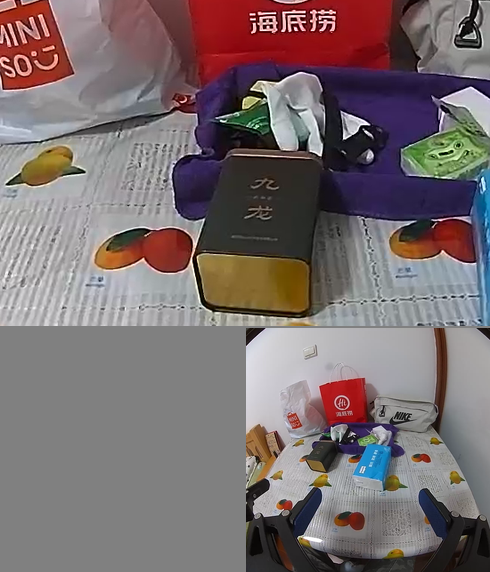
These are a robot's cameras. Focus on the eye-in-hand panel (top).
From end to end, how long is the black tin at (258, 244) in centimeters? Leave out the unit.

13.0

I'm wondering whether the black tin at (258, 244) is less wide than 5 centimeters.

no

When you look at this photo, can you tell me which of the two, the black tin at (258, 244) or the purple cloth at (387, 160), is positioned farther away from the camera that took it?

purple cloth

